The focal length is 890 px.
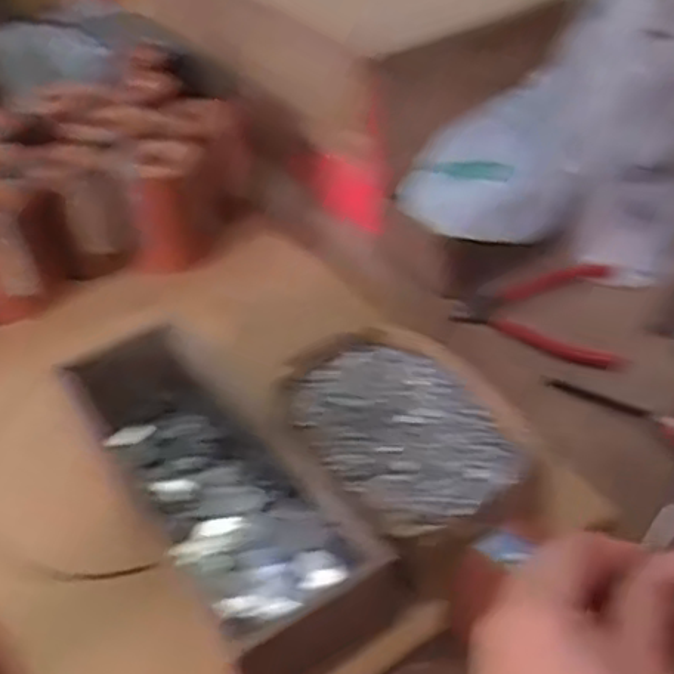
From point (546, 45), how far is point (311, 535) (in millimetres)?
458

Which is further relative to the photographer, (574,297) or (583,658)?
(574,297)

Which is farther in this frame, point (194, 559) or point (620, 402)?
point (620, 402)

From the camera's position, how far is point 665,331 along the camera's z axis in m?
0.678

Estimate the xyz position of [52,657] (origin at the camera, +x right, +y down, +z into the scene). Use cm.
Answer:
(-17.0, 19.2, 53.9)

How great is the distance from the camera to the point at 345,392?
1.957 feet

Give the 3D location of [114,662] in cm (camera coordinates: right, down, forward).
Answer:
(-13.3, 19.5, 53.7)

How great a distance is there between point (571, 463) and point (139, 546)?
27.5 centimetres

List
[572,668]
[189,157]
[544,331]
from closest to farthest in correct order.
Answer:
[572,668] < [544,331] < [189,157]

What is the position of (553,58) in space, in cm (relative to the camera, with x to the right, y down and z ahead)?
(18.1, -23.3, 73.8)

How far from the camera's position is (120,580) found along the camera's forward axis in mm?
553

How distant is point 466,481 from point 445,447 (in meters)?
0.028

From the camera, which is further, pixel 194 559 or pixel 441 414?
pixel 441 414

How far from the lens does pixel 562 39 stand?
28.38 inches

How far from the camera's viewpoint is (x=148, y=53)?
95.9 cm

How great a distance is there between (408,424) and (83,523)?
0.225 m

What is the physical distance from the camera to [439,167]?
72.2 cm

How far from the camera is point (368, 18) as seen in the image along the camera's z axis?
0.951m

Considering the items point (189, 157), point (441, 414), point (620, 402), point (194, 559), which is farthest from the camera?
point (189, 157)

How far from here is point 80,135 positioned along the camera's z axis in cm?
82.8

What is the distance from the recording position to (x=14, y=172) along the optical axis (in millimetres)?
792

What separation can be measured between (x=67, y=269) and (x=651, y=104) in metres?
0.502

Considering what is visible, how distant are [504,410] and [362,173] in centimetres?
30.7
